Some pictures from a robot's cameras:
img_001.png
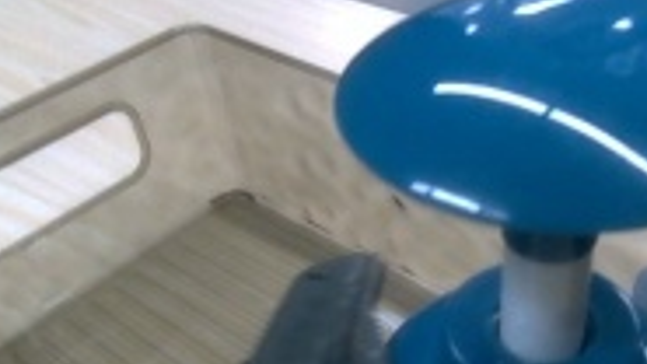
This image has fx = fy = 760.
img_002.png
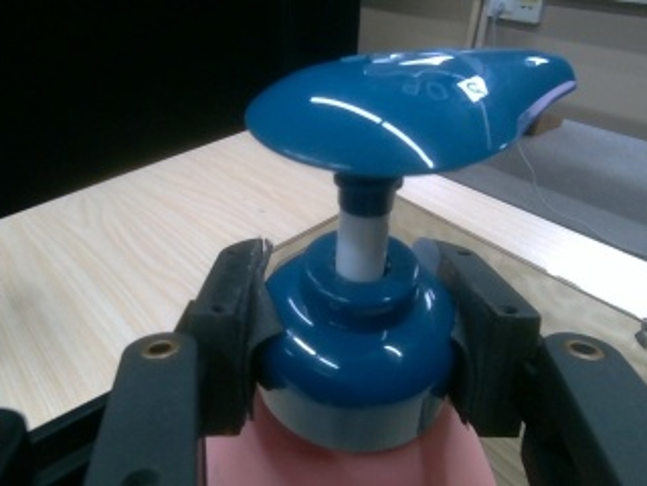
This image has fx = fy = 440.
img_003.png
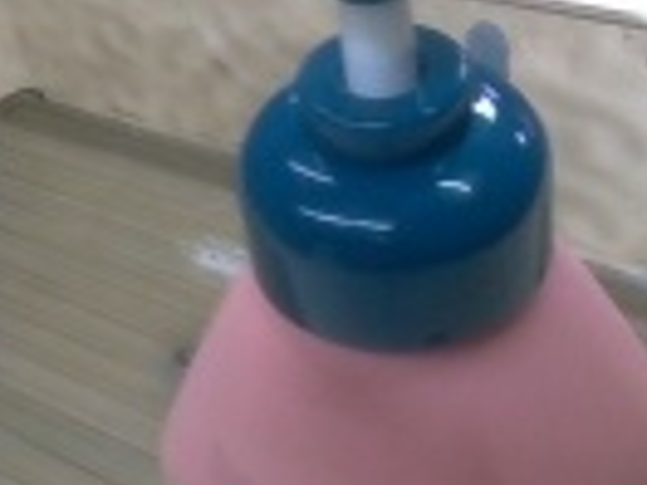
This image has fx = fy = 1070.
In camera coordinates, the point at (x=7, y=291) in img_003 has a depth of 303 millimeters.
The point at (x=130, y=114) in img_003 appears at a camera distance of 349 millimeters.
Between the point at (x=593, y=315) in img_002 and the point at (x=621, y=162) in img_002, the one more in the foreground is the point at (x=593, y=315) in img_002.
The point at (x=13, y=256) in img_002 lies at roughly 415 millimeters from the camera.
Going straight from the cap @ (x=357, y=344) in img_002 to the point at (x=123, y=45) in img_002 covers 1001 millimeters.
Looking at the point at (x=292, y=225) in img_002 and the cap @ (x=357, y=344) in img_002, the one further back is the point at (x=292, y=225) in img_002.
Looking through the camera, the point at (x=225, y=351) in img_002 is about 67 millimeters away.
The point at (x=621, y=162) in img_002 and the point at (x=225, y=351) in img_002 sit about 2357 millimeters from each other.
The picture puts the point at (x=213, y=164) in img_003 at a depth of 332 millimeters.
